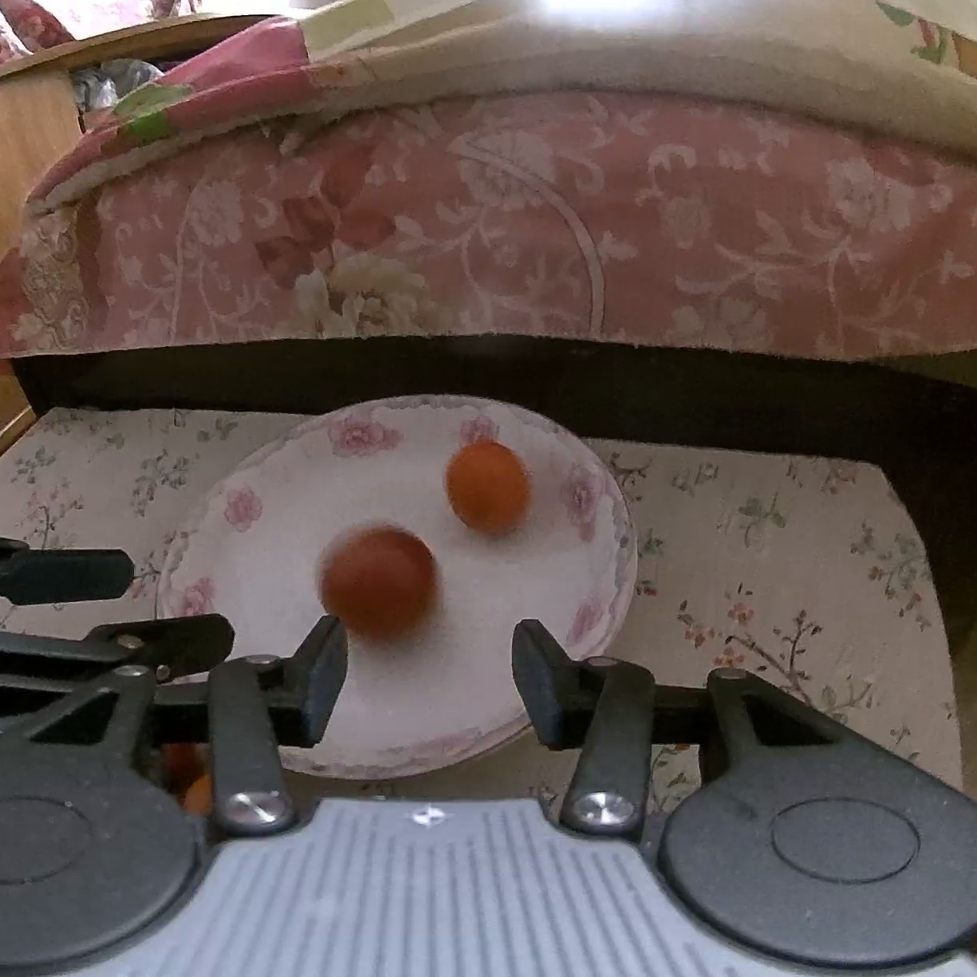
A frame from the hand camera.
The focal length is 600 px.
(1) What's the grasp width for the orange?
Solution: The orange: about 1.3 inches.
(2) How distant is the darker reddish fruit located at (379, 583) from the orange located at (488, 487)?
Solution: Looks like 2.3 inches.
